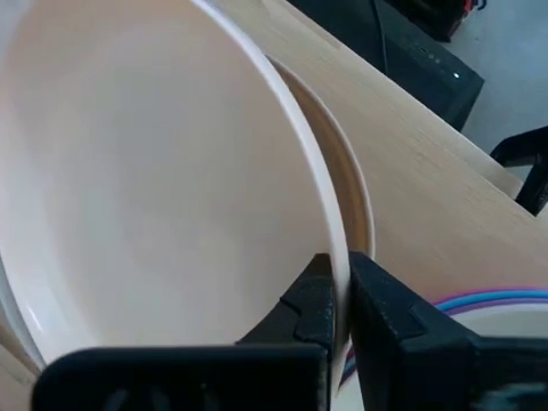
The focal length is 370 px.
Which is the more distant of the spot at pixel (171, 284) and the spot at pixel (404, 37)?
The spot at pixel (404, 37).
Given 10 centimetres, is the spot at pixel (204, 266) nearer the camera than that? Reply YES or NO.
NO.
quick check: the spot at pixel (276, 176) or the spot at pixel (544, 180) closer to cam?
The spot at pixel (276, 176).
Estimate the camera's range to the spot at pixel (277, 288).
Approx. 12.4 centimetres.
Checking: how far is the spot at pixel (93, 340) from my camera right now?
Approx. 16.8 centimetres.
